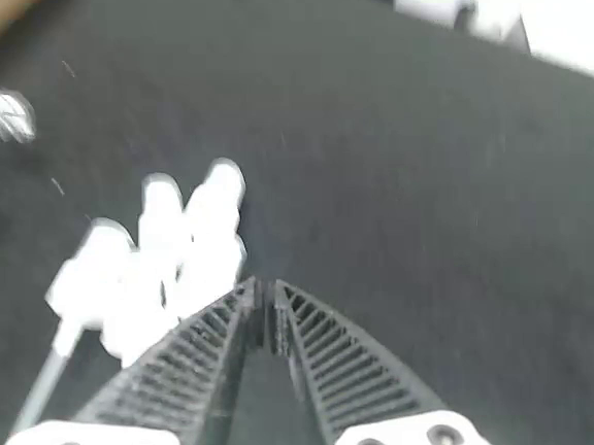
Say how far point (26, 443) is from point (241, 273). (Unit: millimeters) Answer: Roughly 168 mm
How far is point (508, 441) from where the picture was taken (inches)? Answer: Roughly 8.8 in
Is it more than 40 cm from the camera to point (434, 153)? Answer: No
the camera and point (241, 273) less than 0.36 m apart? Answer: Yes
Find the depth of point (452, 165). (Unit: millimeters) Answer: Roughly 318 mm
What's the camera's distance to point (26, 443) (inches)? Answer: Roughly 2.9 in
